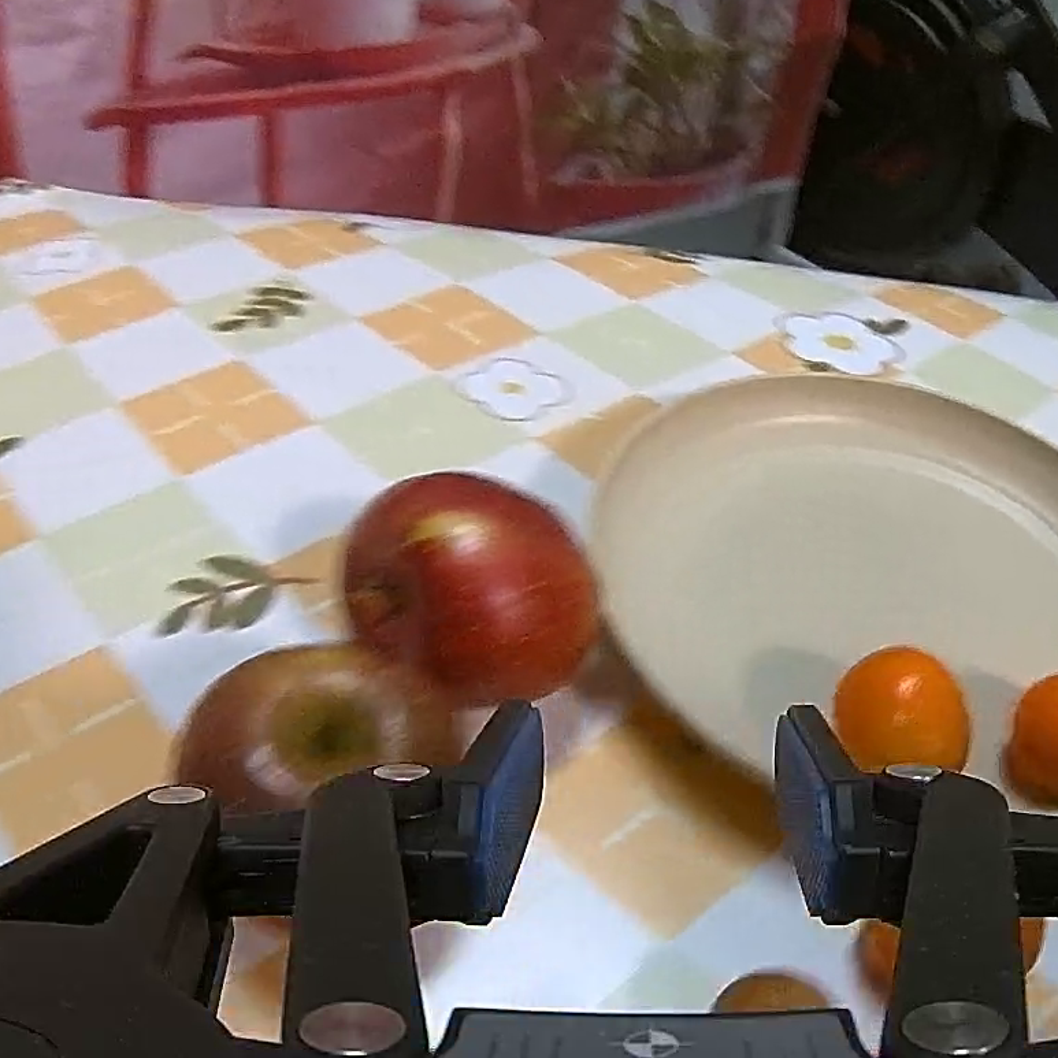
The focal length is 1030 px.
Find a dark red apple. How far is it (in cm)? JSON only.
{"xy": [464, 576], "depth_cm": 23.7}
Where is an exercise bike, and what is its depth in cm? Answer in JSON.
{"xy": [920, 151], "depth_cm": 136.3}
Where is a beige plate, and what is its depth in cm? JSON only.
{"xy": [783, 527], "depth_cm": 34.2}
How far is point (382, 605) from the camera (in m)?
0.25
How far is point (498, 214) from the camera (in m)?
1.06
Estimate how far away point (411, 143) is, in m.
0.93
